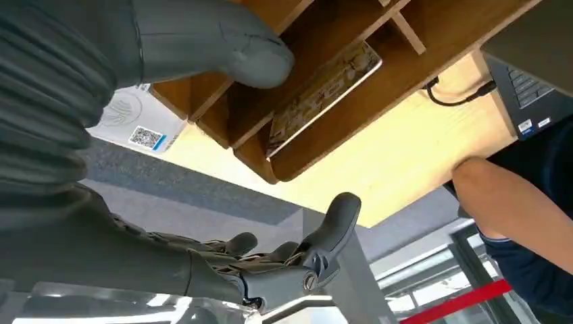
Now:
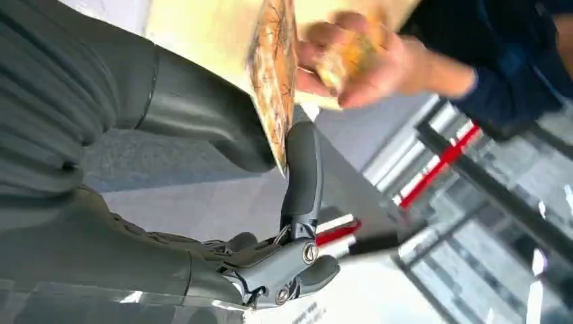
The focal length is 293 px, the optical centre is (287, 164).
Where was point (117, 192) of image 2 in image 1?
[138, 192]
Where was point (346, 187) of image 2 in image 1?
[352, 286]
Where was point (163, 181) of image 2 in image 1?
[183, 198]
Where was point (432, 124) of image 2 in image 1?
[467, 238]
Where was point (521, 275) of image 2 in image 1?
out of view
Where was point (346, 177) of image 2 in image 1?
[357, 273]
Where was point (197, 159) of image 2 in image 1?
[222, 190]
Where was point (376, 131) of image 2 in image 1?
[407, 224]
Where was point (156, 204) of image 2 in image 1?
[168, 215]
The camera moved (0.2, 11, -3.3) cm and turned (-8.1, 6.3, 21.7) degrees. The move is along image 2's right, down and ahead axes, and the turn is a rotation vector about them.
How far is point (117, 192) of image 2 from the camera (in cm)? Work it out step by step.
In image 1: (138, 192)
Lens distortion: small
Without the rotation = (138, 192) rotated by (8.1, -6.3, -21.7) degrees = (113, 214)
Shift in y = 214 - 192 = 22 px
Pixels from centre = 214 - 164 = 50 px
Depth = (focal length × move down - pixels from centre × move ahead) / shift = (293 × 11 - 50 × (-3.3)) / 22 = (3223 - (-165)) / 22 = 3388 / 22 = 154.0 cm
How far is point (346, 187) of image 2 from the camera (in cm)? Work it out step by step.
In image 1: (352, 286)
Lens distortion: small
Without the rotation = (352, 286) rotated by (8.1, -6.3, -21.7) degrees = (348, 214)
Shift in y = 214 - 187 = 27 px
Pixels from centre = 214 - 164 = 50 px
Depth = (focal length × move down - pixels from centre × move ahead) / shift = (293 × 11 - 50 × (-3.3)) / 27 = (3223 - (-165)) / 27 = 3388 / 27 = 125.5 cm
